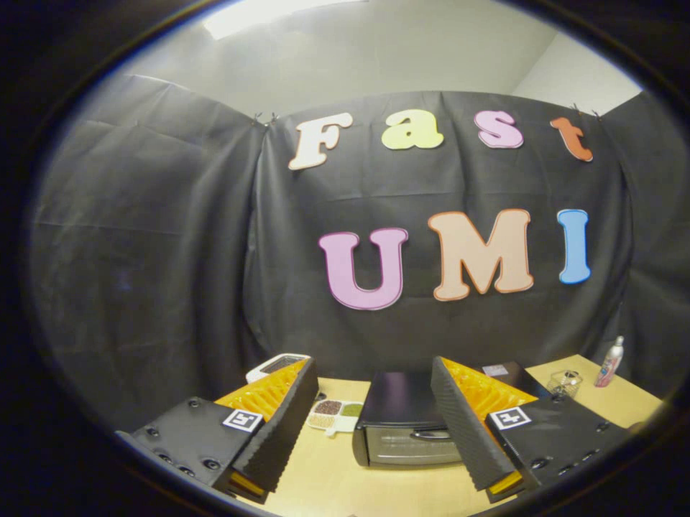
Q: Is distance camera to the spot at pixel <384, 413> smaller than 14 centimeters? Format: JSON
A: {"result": false}
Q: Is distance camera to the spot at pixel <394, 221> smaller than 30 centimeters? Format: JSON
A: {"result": false}
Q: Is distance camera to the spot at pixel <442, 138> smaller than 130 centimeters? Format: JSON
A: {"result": true}
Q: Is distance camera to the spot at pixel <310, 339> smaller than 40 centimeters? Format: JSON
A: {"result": false}
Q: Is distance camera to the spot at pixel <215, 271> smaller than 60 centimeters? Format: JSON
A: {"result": false}
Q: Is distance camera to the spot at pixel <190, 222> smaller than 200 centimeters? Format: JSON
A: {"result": true}
